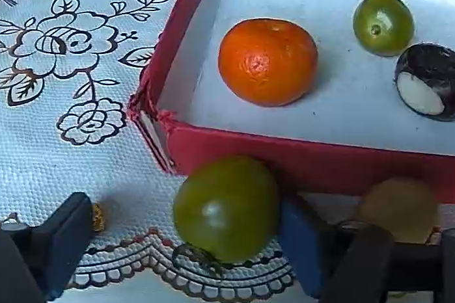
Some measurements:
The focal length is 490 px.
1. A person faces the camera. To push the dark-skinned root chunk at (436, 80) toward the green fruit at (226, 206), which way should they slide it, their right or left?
Right.
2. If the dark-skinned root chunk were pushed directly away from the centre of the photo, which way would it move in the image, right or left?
Right.
